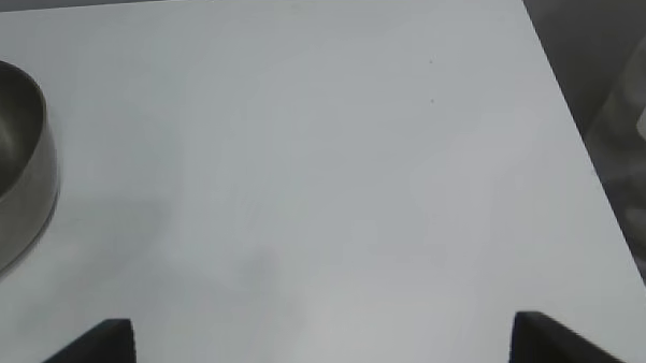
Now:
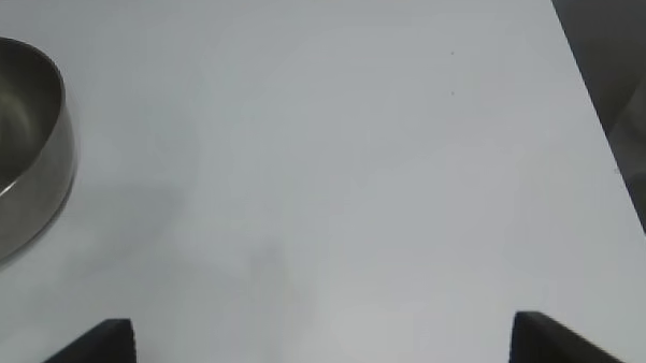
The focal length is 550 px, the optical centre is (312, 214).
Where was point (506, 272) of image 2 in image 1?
[490, 275]
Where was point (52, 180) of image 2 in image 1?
[36, 198]
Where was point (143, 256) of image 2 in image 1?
[130, 270]
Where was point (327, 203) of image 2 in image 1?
[312, 212]
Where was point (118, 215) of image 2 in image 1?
[104, 230]
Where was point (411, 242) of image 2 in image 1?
[395, 248]
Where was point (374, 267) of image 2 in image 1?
[360, 274]
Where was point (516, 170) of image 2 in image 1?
[496, 174]
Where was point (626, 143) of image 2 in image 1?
[603, 145]
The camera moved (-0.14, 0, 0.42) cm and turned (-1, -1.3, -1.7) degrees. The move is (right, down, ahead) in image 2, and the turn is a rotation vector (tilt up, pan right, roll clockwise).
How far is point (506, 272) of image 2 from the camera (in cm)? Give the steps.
Match in image 1: (490, 275)
Lens distortion: small
Without the rotation = (490, 275) rotated by (1, 1.3, 1.7) degrees = (502, 271)
Shift in x = 502 - 506 = -4 px, too small to triangulate
Depth ≈ 36.7 cm
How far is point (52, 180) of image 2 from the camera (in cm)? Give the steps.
Match in image 1: (36, 198)
Lens distortion: small
Without the rotation = (36, 198) rotated by (1, 1.3, 1.7) degrees = (52, 181)
Shift in y = 181 - 180 = 1 px, too small to triangulate
Depth ≈ 36.9 cm
